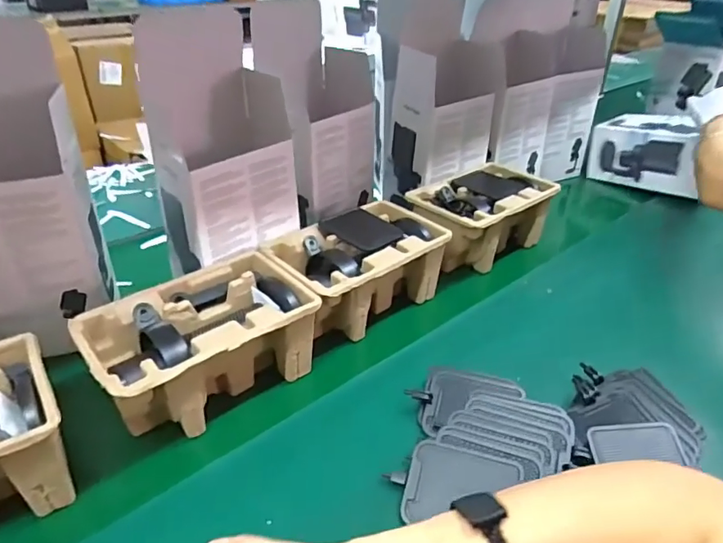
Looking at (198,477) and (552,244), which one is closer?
(198,477)

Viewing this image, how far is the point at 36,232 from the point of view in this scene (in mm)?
561

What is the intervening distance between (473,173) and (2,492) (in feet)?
2.529

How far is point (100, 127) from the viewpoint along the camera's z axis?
185.1 centimetres

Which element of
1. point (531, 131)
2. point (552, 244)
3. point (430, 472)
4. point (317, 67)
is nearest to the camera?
point (430, 472)

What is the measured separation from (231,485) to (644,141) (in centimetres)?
101.9

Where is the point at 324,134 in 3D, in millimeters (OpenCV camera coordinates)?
(-53, -194, 723)

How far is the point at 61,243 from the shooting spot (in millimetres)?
574

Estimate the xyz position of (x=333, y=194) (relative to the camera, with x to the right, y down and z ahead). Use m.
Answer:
(-0.044, -0.120, 0.791)

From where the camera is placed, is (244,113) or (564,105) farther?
(564,105)

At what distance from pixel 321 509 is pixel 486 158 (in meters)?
0.652

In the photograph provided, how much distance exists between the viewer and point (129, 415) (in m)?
0.511

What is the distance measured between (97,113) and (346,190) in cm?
144.7

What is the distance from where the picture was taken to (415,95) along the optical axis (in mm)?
811

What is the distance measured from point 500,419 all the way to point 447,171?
48.0 cm

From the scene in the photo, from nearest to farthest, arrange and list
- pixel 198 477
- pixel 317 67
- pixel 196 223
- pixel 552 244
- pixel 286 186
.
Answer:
pixel 198 477
pixel 196 223
pixel 286 186
pixel 317 67
pixel 552 244

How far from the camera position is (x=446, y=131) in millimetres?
823

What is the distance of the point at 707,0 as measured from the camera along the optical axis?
1308 millimetres

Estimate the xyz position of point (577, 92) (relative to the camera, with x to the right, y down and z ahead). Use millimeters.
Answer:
(438, -363, 1039)

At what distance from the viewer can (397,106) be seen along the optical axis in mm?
855

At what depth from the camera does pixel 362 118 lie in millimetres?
760

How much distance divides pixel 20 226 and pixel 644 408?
68.4cm

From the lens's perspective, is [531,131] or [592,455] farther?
[531,131]
